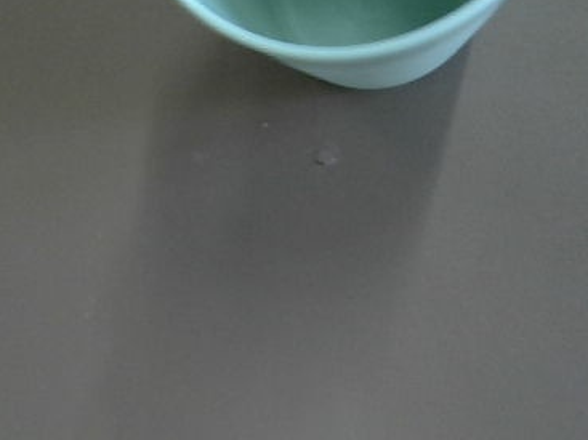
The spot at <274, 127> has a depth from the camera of 200 millimeters.
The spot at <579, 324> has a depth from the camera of 186 millimeters.
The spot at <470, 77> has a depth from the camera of 192 millimeters.
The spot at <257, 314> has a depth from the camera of 200 millimeters.
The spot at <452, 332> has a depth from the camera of 191 millimeters.
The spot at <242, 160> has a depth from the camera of 201 millimeters.
